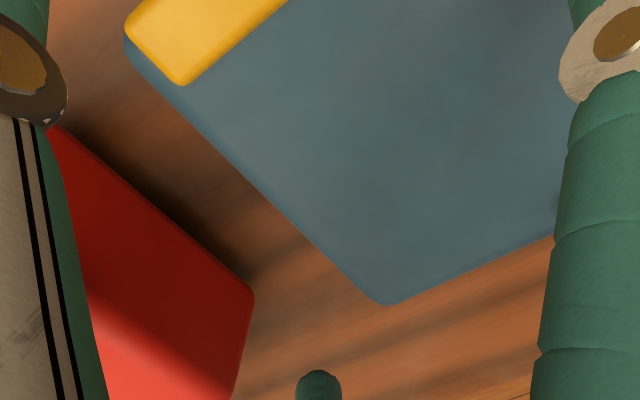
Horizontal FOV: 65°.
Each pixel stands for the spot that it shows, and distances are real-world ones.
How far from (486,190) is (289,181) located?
0.190ft

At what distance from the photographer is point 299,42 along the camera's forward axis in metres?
0.124

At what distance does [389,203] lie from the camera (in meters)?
0.151

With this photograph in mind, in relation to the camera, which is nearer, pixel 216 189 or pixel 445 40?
pixel 445 40

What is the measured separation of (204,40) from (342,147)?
4.6cm

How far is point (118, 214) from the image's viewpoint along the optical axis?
7.99 inches

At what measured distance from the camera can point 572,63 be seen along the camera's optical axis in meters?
0.064

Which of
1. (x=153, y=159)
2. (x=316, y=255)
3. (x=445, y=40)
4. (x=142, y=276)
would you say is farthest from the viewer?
(x=316, y=255)

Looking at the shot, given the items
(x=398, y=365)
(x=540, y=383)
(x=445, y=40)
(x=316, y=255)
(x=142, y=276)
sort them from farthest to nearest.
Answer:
(x=398, y=365) → (x=316, y=255) → (x=142, y=276) → (x=445, y=40) → (x=540, y=383)

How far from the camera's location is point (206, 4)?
0.386 feet

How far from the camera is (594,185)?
5.1cm

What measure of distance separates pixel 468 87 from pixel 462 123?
0.034 ft

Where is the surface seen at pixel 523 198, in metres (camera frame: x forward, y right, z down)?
(0.146, 0.060, 0.000)

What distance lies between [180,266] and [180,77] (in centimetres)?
10.9

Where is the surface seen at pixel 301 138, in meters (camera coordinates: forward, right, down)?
(0.140, -0.005, -0.017)

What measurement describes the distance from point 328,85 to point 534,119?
55 mm

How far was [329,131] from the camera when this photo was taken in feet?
0.454

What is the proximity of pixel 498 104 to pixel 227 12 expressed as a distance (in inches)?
2.84

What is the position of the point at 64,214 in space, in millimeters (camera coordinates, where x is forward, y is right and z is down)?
(55, -28, 2)

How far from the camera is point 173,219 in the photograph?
0.813 feet

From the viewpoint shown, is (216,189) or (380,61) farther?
(216,189)

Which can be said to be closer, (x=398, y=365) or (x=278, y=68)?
(x=278, y=68)

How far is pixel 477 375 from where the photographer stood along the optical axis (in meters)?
0.303
